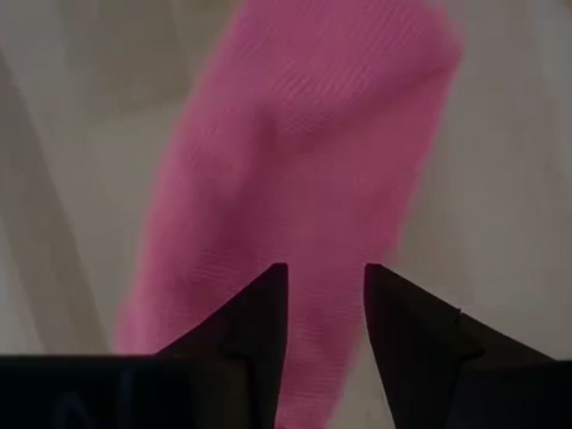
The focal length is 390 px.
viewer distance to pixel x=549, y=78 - 15.2 centimetres
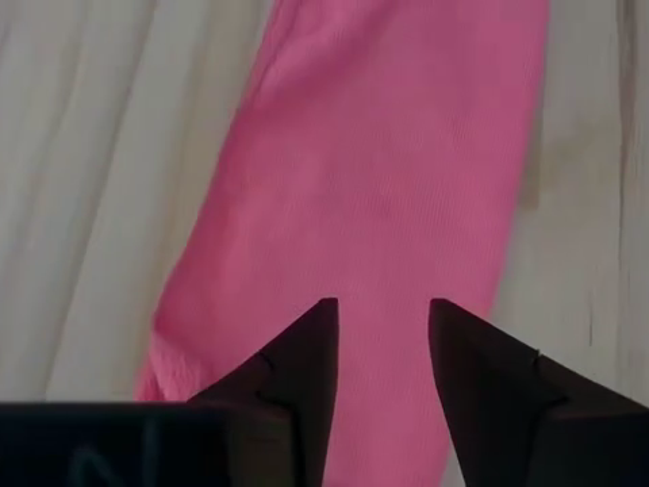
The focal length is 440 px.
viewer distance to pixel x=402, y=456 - 18.7 centimetres
